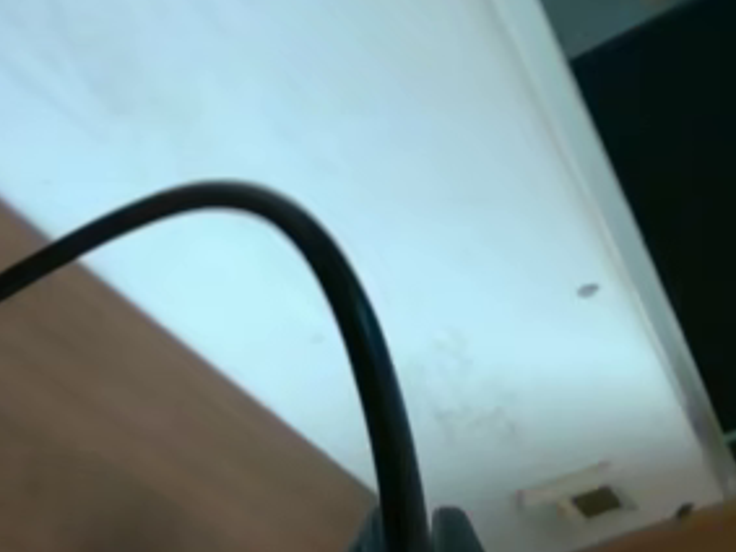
the spot at pixel (547, 274) z-depth: 0.729 m
the spot at pixel (495, 449) camera range: 0.952 m
the spot at pixel (214, 540) depth from viewpoint: 0.686 m
